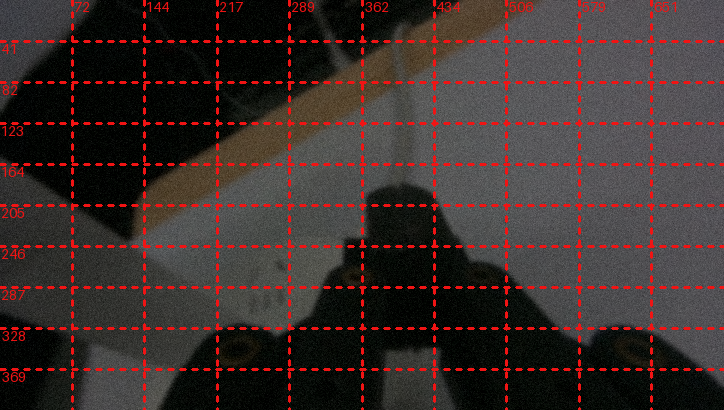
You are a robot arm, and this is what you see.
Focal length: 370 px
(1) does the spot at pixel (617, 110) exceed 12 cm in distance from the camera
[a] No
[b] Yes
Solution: [b] Yes
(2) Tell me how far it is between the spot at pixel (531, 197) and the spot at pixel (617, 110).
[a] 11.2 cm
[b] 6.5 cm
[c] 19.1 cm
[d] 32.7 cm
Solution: [b] 6.5 cm
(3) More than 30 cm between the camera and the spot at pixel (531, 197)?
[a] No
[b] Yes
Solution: [a] No
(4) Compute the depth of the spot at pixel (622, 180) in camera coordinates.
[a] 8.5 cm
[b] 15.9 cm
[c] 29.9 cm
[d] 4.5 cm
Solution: [b] 15.9 cm
